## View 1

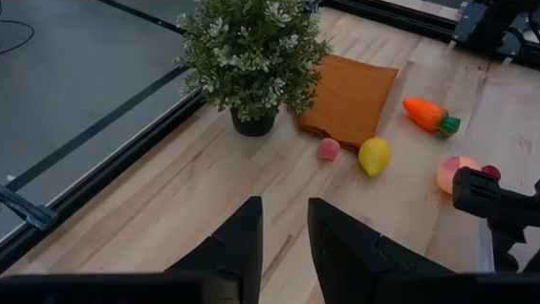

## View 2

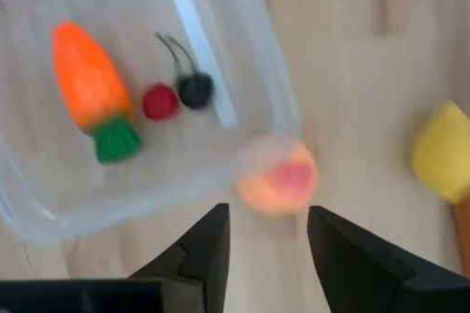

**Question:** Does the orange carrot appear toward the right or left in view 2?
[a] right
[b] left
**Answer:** b

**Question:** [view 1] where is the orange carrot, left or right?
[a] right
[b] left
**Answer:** a

